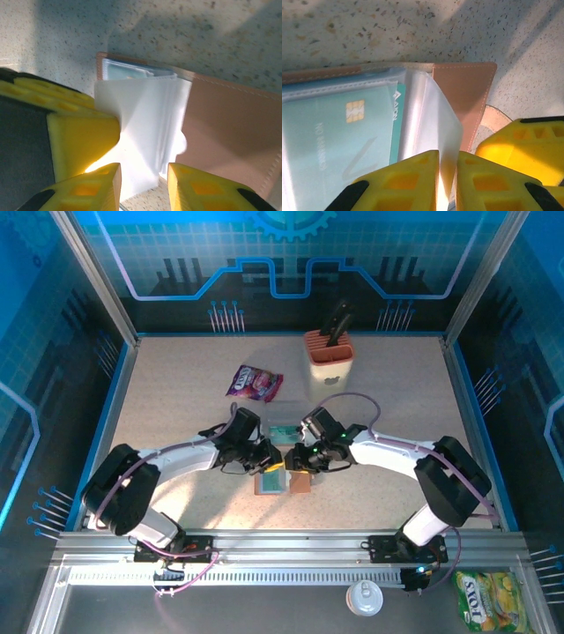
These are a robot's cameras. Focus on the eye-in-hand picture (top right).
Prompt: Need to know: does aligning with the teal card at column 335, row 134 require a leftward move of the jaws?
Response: yes

